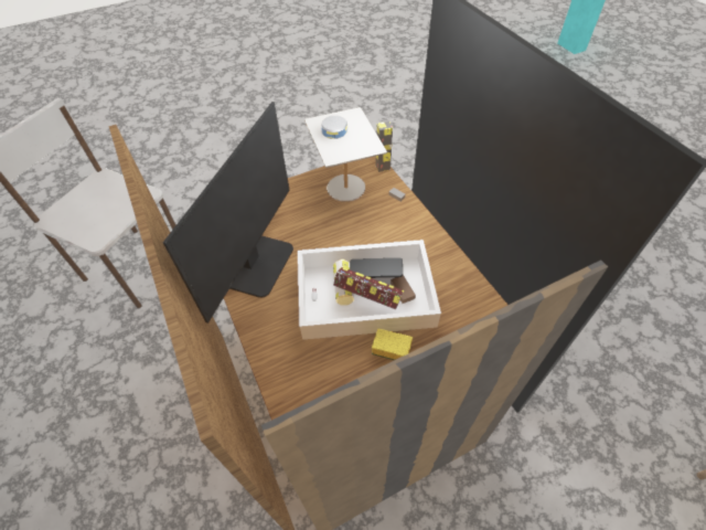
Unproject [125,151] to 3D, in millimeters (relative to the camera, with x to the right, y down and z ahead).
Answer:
(-602, -299, 1213)

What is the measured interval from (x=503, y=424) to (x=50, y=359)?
2.096 meters

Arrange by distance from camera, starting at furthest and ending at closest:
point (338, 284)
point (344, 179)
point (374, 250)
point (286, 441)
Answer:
point (344, 179) → point (374, 250) → point (338, 284) → point (286, 441)

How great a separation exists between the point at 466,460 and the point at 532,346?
0.940 meters

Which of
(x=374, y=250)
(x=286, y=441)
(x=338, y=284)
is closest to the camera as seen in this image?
(x=286, y=441)

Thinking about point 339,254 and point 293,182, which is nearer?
point 339,254

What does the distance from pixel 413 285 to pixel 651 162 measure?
0.668 m

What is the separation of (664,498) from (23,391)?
8.940 ft

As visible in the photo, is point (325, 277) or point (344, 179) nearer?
point (325, 277)

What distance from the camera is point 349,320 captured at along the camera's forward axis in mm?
1227

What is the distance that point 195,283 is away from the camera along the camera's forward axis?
3.658 ft

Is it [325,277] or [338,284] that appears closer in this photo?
[338,284]

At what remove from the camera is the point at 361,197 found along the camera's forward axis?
63.70 inches

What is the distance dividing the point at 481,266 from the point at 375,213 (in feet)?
1.669

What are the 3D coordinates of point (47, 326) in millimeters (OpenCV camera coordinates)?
(-1517, 304, 2282)

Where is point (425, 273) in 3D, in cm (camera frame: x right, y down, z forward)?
(21.1, 2.4, 134.1)

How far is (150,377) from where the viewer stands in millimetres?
2108

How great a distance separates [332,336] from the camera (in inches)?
50.39

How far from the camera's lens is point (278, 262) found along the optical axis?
143.5 cm

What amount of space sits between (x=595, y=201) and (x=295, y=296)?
2.792 ft

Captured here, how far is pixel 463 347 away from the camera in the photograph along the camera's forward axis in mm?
896

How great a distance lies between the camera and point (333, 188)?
163.6 centimetres

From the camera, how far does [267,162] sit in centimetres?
132.1
